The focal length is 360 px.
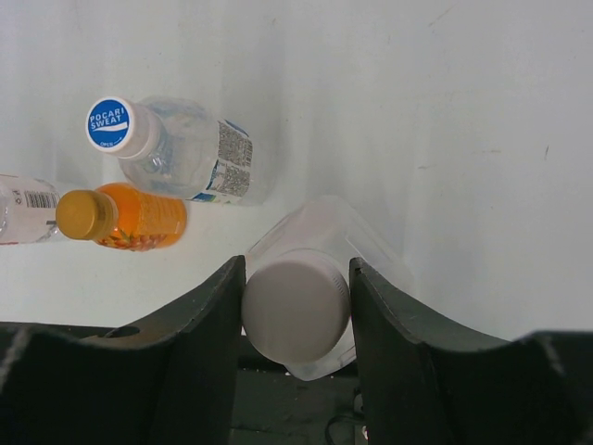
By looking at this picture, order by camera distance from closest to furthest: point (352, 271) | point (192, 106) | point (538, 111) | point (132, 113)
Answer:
1. point (352, 271)
2. point (132, 113)
3. point (192, 106)
4. point (538, 111)

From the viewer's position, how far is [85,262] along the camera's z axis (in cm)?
41.5

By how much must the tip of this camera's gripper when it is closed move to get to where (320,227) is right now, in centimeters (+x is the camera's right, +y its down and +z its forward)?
(2.0, -1.4, 19.8)

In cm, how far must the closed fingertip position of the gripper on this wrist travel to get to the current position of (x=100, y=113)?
12.8

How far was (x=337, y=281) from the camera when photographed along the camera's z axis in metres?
0.128

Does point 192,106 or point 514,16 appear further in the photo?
point 514,16

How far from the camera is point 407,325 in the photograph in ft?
0.259

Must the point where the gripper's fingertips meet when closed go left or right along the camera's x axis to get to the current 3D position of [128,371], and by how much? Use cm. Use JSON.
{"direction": "left", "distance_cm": 2.2}

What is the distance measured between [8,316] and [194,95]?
1.161ft

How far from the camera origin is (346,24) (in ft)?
1.158

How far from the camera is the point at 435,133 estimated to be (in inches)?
13.17

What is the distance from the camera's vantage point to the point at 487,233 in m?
0.325

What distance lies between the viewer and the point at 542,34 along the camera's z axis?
1.038 ft

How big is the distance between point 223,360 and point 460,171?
0.296 m

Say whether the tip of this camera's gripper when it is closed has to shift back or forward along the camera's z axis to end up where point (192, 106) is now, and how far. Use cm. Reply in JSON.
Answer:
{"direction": "forward", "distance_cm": 7.5}

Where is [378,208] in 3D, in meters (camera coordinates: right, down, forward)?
(0.074, -0.016, 0.345)

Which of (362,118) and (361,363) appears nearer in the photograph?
(361,363)

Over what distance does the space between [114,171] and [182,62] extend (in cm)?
14.3

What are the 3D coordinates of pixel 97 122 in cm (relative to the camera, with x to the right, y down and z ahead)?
(-10.2, -5.2, 18.1)

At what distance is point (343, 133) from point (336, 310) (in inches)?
10.18

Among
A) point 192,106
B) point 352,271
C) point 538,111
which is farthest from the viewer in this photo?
point 538,111

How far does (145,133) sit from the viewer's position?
0.187 meters

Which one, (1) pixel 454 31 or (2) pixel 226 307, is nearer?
(2) pixel 226 307

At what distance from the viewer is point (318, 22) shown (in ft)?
1.177

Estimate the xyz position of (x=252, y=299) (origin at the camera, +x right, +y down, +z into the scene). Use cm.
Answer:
(-1.7, 2.6, 12.7)

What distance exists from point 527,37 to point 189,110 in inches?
11.95

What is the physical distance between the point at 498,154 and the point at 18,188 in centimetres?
42.9
